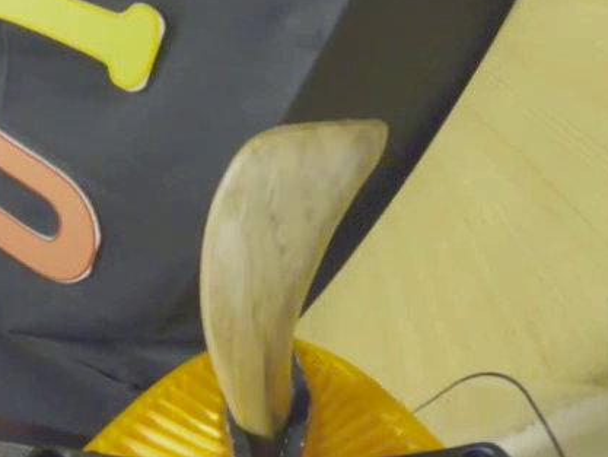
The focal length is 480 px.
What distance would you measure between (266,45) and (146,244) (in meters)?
0.409

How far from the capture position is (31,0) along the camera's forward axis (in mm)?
459

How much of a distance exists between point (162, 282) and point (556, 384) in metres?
0.660

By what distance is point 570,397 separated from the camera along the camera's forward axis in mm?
269

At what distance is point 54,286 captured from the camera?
0.844 metres

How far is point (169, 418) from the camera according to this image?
99mm

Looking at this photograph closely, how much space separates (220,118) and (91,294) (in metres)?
0.496

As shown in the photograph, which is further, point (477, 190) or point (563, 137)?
point (477, 190)

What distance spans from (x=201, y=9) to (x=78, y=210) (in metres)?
0.416

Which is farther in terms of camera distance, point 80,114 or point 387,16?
point 80,114

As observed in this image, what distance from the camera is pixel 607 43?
0.333 metres

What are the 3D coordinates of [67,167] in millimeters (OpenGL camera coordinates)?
(-348, 96, -645)

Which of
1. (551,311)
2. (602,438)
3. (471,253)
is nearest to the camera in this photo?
(602,438)

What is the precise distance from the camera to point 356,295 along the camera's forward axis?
66.1 cm

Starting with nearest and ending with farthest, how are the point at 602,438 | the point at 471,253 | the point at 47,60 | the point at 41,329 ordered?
the point at 602,438, the point at 471,253, the point at 47,60, the point at 41,329

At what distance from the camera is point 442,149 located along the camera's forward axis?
0.571 m

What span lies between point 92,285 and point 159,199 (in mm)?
289

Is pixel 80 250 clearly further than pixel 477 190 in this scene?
Yes

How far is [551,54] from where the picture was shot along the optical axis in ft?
1.326

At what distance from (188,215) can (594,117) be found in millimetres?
549

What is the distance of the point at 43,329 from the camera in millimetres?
945

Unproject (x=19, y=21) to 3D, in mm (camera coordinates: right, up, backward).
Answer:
(-362, 291, -480)

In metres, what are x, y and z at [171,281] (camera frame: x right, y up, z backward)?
(-0.223, -0.105, -0.796)
